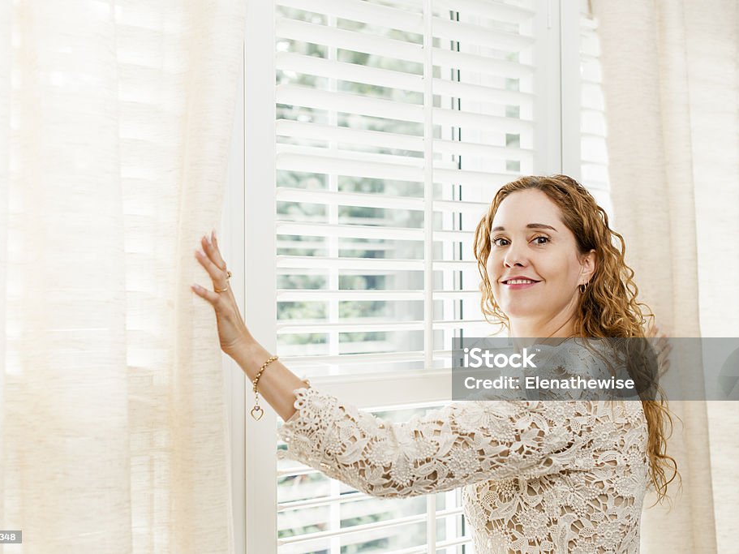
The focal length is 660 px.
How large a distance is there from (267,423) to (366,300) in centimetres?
31

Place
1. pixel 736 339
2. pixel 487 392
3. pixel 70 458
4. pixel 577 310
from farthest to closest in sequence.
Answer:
1. pixel 736 339
2. pixel 577 310
3. pixel 487 392
4. pixel 70 458

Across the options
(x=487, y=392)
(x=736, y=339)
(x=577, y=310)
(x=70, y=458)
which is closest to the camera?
(x=70, y=458)

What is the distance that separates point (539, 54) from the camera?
159 centimetres

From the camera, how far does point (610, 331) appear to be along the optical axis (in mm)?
1307

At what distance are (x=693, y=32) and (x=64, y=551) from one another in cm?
171

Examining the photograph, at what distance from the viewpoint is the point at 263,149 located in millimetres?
1194

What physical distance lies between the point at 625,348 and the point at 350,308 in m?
0.56

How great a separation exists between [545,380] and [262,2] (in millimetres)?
839

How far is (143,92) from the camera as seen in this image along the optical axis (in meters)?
1.01

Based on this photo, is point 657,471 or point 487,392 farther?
point 657,471

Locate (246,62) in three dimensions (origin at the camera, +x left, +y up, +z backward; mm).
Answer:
(221, 385, -1179)

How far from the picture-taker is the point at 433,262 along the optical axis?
1.41 meters

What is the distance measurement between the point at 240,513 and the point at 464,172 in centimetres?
84

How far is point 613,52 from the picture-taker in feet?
4.96

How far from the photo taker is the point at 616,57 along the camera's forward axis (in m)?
1.51

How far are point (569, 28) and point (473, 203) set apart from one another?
0.51 metres

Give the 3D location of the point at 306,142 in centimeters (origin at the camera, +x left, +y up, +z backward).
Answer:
(14, 29, -141)

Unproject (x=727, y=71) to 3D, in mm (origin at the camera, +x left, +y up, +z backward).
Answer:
(-902, 517, -1659)

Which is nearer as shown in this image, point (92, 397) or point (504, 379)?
point (92, 397)

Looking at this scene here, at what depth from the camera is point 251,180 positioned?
3.88 ft

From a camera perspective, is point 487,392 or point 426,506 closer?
point 487,392

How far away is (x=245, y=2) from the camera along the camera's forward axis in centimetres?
105
